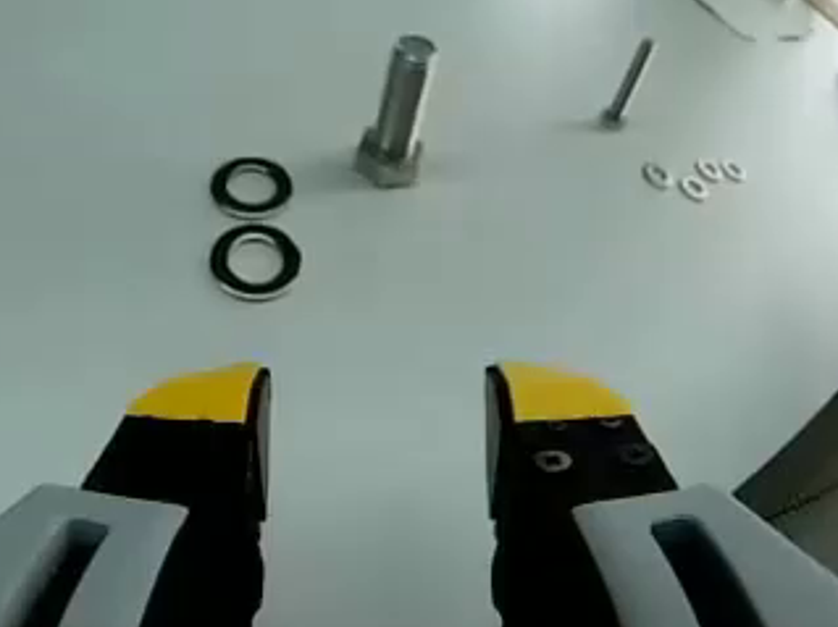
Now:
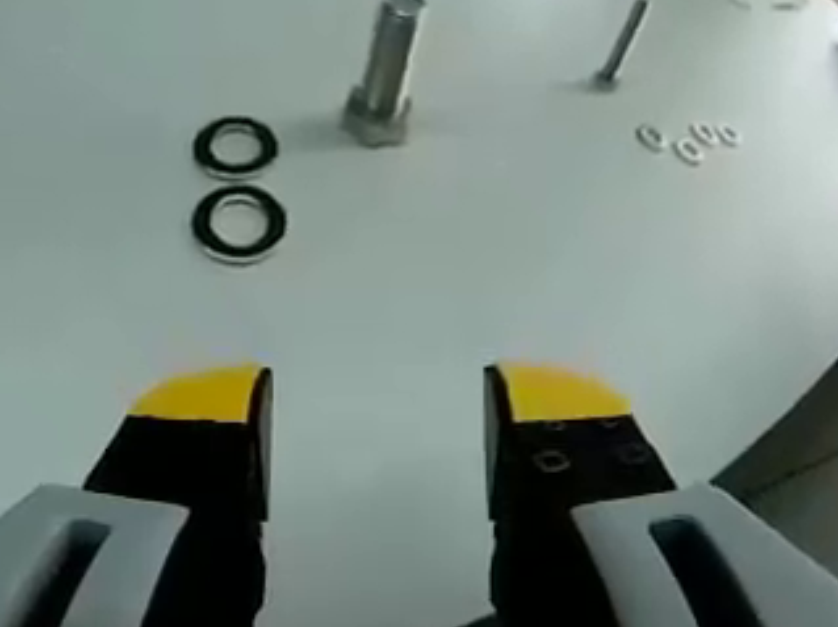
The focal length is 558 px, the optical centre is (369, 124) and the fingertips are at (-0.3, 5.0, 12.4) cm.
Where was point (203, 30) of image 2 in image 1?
[218, 69]
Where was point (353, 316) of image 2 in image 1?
[364, 349]
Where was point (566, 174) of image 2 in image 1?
[573, 212]
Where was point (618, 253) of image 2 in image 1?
[624, 287]
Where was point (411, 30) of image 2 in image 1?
[421, 75]
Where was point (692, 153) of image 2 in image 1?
[696, 190]
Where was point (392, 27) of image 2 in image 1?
[404, 72]
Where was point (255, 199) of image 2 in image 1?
[270, 237]
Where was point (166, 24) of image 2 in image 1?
[182, 63]
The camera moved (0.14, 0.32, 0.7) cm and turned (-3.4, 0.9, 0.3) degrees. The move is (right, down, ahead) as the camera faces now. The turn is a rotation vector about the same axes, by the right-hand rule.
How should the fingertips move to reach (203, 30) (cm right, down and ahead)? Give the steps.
Match in image 1: (218, 69)
Lens distortion: small
Corrected for the turn = (218, 69) rotated by (3.4, -0.9, -0.3) degrees = (207, 36)
Shift in y = 36 - 30 = 6 px, too small to triangulate
Depth by eye ≈ 29.4 cm
Right of the camera ≈ -9.1 cm
Down from the camera ≈ -5.2 cm
Offset = (right, down, depth) - fingertips = (-9.1, -5.2, 29.4) - (-0.3, 5.0, 12.4) = (-8.8, -10.2, 17.0) cm
If I closed now, would that point be between the fingertips? no
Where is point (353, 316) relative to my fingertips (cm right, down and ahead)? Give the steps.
Match in image 1: (364, 349)
Lens distortion: small
Corrected for the turn = (364, 349) rotated by (3.4, -0.9, -0.3) degrees = (357, 311)
Shift in y = 311 - 316 = -5 px, too small to triangulate
Depth by eye ≈ 18.7 cm
Right of the camera ≈ -0.6 cm
Down from the camera ≈ 6.7 cm
Offset = (right, down, depth) - fingertips = (-0.6, 6.7, 18.7) - (-0.3, 5.0, 12.4) = (-0.3, 1.7, 6.3) cm
If I closed now, would that point be between the fingertips? no
